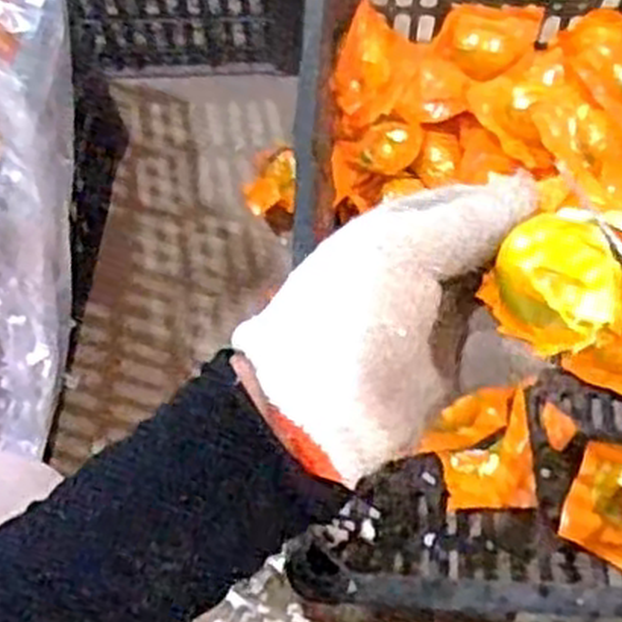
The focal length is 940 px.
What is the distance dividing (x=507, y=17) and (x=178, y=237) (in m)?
0.331

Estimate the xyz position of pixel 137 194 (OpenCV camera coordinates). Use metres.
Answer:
(-0.154, -0.104, 0.828)

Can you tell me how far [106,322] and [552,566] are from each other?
399mm

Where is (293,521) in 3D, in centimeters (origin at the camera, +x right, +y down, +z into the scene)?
(-0.6, 7.2, 33.4)

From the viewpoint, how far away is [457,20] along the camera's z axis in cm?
69.2

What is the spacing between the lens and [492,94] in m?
0.690

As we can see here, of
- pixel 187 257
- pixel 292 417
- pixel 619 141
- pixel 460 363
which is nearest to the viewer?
pixel 292 417

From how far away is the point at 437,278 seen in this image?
324 millimetres

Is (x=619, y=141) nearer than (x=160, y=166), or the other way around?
(x=619, y=141)

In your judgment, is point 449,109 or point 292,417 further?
point 449,109

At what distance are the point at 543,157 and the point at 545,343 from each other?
1.322 feet

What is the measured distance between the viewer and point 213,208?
2.725ft

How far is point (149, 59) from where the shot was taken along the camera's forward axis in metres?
0.867

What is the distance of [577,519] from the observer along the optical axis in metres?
0.692

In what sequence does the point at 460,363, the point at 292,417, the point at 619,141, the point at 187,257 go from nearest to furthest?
1. the point at 292,417
2. the point at 460,363
3. the point at 619,141
4. the point at 187,257

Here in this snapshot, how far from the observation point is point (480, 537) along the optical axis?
71.4 cm

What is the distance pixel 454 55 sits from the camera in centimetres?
70.1

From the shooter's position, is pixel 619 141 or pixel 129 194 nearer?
pixel 619 141

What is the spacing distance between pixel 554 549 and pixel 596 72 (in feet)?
1.150

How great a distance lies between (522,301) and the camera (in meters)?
0.323

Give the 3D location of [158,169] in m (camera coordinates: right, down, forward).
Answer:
(-0.138, -0.129, 0.842)

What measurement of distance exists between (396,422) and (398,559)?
0.410 metres

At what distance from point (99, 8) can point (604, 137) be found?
440 mm
